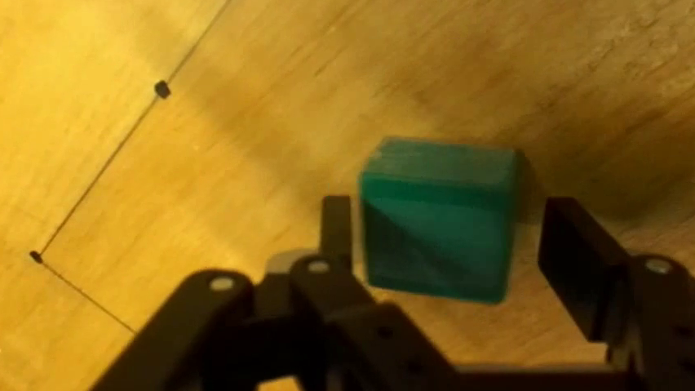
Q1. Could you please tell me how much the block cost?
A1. Sorry, the photo can't show that.

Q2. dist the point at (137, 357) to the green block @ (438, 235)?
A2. 3.3 in

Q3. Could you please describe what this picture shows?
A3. A green block sits on a wooden surface between the dark jaws of a gripper, with thin black lines and two dots marked on the wood to the left.

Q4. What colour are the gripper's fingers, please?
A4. They are black.

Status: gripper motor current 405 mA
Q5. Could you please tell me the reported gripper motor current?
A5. It is 405 mA.

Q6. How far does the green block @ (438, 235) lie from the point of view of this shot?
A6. 6.1 in

